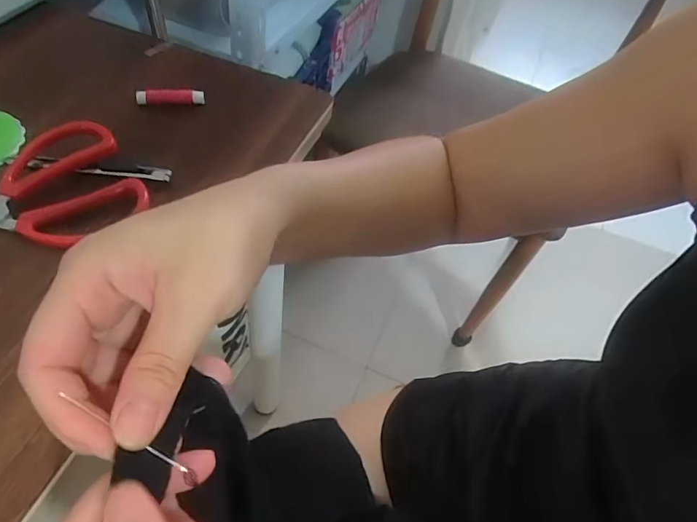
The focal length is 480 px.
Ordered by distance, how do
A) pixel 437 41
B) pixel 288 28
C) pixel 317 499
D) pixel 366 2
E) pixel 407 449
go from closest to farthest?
pixel 317 499 < pixel 407 449 < pixel 288 28 < pixel 366 2 < pixel 437 41

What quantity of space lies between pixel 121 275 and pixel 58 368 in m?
0.037

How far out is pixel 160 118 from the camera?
41.1 centimetres

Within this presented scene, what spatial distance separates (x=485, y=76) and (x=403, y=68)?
0.722 ft

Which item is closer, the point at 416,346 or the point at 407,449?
the point at 407,449

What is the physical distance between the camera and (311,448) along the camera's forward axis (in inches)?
15.54

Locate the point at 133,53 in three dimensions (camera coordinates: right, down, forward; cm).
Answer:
(-20.3, -19.6, 43.9)

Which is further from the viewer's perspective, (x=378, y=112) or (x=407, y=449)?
(x=378, y=112)

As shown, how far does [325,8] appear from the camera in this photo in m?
0.803

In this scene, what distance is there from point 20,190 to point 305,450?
0.291 metres

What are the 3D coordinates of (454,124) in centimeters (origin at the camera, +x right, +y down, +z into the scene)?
(26.3, -34.4, 124.3)

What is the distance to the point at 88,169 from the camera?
34.7 cm

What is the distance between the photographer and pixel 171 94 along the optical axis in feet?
1.341

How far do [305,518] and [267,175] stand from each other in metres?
0.266

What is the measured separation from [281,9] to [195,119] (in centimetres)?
36.8

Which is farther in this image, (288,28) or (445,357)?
(445,357)

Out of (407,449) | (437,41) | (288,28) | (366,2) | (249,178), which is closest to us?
(249,178)

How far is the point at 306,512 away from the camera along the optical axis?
364mm

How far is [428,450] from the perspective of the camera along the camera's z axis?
45.2cm

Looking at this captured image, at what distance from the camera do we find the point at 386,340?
1.082 metres

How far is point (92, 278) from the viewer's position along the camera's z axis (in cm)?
16.4

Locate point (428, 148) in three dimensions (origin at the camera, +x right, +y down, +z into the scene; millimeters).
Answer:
(57, -82, 358)

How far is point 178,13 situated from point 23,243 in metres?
0.454
